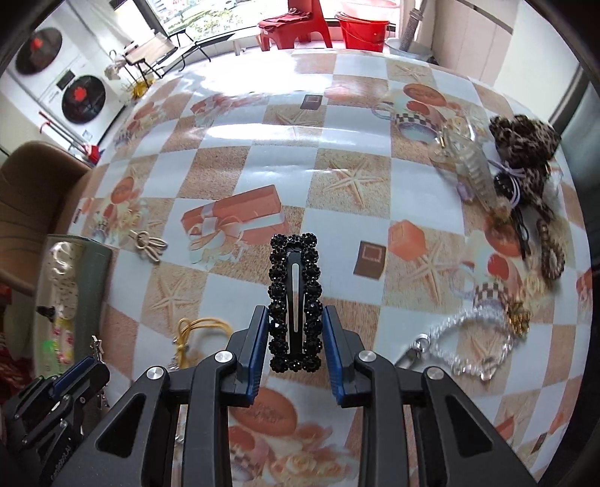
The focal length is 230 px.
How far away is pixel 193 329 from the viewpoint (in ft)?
0.518

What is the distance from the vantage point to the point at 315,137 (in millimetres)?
194

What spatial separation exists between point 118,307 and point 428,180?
12.60 inches

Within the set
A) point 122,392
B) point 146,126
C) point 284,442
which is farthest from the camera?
point 146,126

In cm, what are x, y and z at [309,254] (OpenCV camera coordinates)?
(0.8, -0.1, 13.1)

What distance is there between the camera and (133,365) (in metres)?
0.164

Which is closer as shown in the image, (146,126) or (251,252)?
(251,252)

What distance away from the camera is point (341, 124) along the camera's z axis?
0.193 metres

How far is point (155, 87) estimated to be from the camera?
30.6cm

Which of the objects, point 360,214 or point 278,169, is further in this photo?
point 278,169

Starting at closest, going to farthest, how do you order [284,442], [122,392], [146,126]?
[284,442], [122,392], [146,126]

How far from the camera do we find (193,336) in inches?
6.39

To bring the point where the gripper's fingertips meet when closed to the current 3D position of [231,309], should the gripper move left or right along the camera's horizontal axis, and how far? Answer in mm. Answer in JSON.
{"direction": "left", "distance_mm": 47}

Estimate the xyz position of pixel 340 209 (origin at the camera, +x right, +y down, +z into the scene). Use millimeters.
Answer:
(35, -35, 170)

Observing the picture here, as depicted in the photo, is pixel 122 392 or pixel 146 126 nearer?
pixel 122 392

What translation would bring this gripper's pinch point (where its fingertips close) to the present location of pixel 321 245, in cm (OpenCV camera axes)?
(1.9, -4.4, 3.6)

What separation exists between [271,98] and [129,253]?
0.232 meters

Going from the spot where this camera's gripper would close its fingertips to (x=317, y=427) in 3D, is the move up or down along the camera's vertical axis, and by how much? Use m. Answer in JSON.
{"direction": "down", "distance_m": 0.084}

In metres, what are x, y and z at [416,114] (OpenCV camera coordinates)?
(0.126, -0.146, 0.181)

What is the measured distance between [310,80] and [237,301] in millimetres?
254

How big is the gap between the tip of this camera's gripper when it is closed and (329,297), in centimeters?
3.5

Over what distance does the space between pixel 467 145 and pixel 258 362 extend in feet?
0.720

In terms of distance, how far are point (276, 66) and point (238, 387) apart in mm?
343

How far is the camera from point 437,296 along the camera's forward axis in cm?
14.0

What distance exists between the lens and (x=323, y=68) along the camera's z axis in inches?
8.54

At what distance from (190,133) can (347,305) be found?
10.03 inches

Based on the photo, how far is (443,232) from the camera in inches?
5.93
